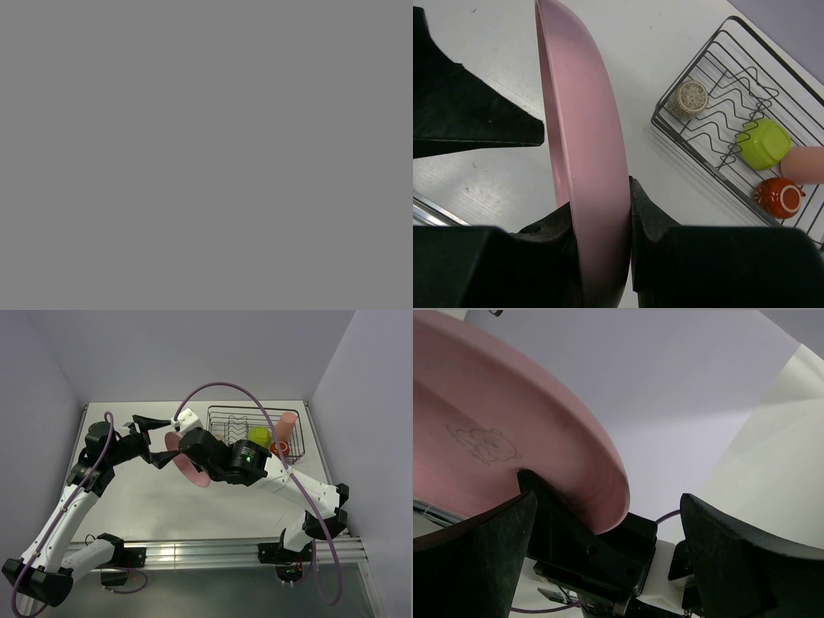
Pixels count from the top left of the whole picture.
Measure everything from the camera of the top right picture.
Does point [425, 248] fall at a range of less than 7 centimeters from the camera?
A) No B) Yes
B) Yes
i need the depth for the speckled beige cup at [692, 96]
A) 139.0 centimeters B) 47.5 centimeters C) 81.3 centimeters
B) 47.5 centimeters
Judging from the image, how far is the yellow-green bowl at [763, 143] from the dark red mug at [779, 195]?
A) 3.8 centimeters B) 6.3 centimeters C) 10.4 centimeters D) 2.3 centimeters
C) 10.4 centimeters
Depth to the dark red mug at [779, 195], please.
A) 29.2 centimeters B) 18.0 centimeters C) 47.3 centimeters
C) 47.3 centimeters
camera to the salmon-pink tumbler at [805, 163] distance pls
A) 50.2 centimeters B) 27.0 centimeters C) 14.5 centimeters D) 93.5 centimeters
A) 50.2 centimeters
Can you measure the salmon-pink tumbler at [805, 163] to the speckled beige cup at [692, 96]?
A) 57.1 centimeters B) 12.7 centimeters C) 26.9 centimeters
C) 26.9 centimeters
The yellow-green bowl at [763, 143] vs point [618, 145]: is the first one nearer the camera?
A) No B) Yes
A) No
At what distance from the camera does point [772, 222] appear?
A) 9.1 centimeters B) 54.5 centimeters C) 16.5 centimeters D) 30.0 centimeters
B) 54.5 centimeters
